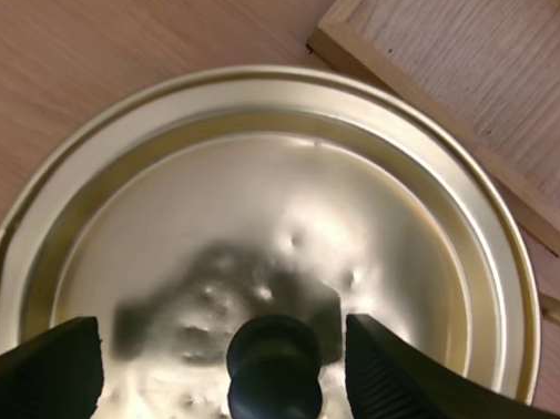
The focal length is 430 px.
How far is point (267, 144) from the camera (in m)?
0.128
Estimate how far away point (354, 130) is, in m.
0.126
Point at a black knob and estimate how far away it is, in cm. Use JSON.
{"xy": [274, 376], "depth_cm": 10.3}
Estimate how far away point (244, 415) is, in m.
0.104
